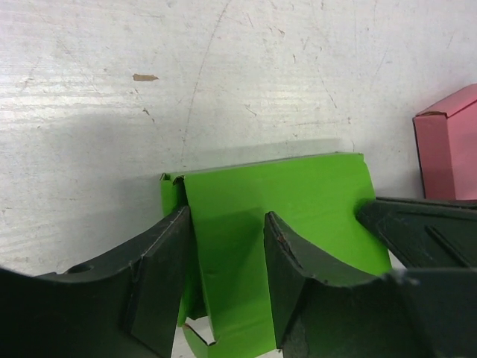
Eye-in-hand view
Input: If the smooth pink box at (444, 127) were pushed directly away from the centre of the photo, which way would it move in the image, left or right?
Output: right
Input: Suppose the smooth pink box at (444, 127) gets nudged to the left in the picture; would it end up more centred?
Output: yes
